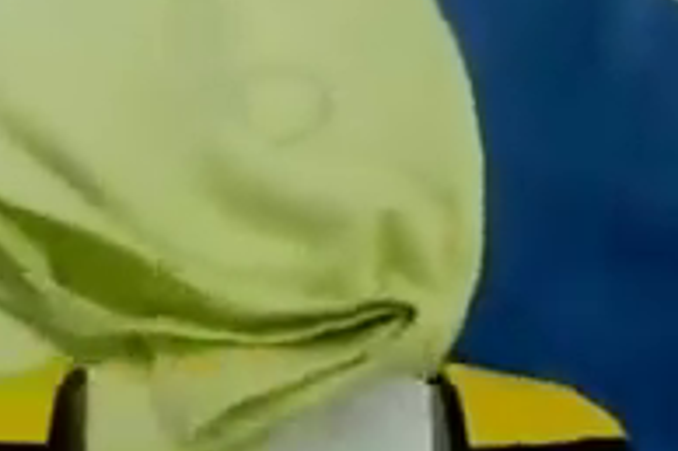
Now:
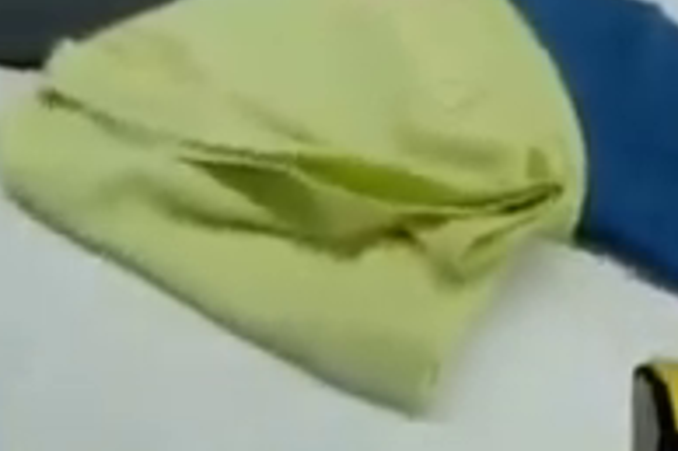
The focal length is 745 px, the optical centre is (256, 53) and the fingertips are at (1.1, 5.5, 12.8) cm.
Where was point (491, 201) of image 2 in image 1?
[285, 325]
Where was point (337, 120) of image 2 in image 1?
[118, 142]
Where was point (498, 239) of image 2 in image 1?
[282, 399]
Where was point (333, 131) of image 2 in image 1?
[107, 160]
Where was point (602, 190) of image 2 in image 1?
[503, 287]
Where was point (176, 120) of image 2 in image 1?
out of view
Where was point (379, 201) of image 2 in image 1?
[101, 306]
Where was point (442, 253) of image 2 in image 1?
[182, 413]
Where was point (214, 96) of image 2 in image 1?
out of view
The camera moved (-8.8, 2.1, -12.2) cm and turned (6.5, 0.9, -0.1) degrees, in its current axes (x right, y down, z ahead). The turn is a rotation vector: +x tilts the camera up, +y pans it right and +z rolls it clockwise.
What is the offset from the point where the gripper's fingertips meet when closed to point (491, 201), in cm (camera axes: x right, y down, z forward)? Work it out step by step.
Same point in image 1: (285, 325)
Lens distortion: large, but it mostly cancels out here
Without the rotation = (285, 325) rotated by (-6.5, -0.9, 0.1) degrees = (274, 425)
Shift in y = 425 - 201 = 224 px
Pixels from centre = 425 - 53 = 372 px
Depth = (focal length * move down - pixels from centre * move ahead) / shift = (745 * 2.1 - 372 * (-12.2)) / 224 = (1564.5 - (-4538.4)) / 224 = 6102.9 / 224 = 27.2 cm
Right of the camera ≈ 9.0 cm
Down from the camera ≈ 5.7 cm
From the fingertips = (right, down, depth) - fingertips = (9.0, 5.7, 27.2) - (1.1, 5.5, 12.8) = (7.9, 0.2, 14.4) cm
Between the fingers? no
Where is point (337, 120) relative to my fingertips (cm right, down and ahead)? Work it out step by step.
Same point in image 1: (118, 142)
Lens distortion: small
Without the rotation = (118, 142) rotated by (-6.5, -0.9, 0.1) degrees = (103, 229)
Shift in x = 103 - 337 = -234 px
Pixels from centre = 103 - 256 = -153 px
Depth = (focal length * move right - pixels from centre * move ahead) / shift = (745 * (-8.8) - (-153) * (-12.2)) / (-234) = (-6556 - 1866.6) / (-234) = -8422.6 / (-234) = 36.0 cm
Right of the camera = (x - centre x) * depth / focal length = (337 - 256) * 36.0 / 745 = 3.9 cm
Down from the camera = (y - centre y) * depth / focal length = (120 - 53) * 36.0 / 745 = 3.2 cm
From the fingertips = (right, down, depth) - fingertips = (3.9, 3.2, 36.0) - (1.1, 5.5, 12.8) = (2.8, -2.3, 23.2) cm
Between the fingers? no
